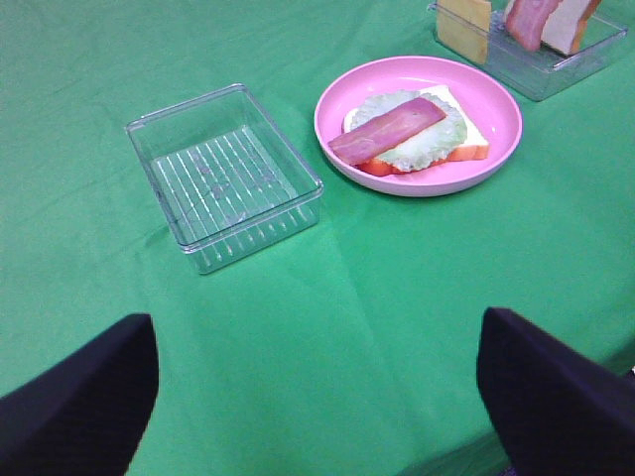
**Which one is closer to the lens, pixel <185, 339> or pixel <543, 97>, in this image?**
pixel <185, 339>

**Say which is more distant from the camera: pixel <279, 281> or pixel <317, 137>.**
pixel <317, 137>

**Say the depth of pixel <572, 378>. (in cm)**
8.5 centimeters

**checking depth order, pixel <102, 91> or pixel <481, 405> nearer the camera?**
pixel <481, 405>

**Please give distance of pixel <279, 281> from pixel <102, 91>. (in cm)**
38.1 centimeters

**Next, the distance between pixel <572, 378> and pixel <481, 405>. (in cm)**
29.3 centimeters

